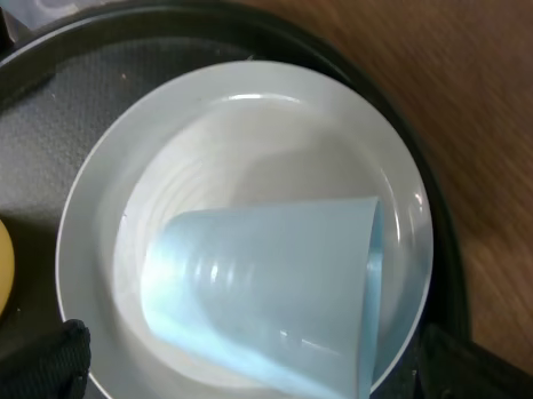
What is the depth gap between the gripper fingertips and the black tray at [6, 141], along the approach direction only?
18.0 centimeters
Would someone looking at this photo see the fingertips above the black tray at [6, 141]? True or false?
False
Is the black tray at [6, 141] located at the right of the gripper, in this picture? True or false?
False
